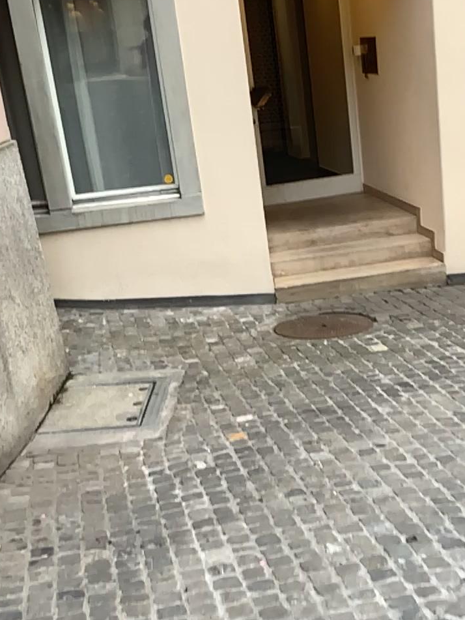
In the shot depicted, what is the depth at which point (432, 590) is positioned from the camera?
327 centimetres

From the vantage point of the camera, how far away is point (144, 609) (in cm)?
334

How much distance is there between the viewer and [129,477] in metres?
4.56

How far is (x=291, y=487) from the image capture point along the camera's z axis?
423cm

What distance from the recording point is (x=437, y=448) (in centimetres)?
455

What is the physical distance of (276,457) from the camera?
15.0ft
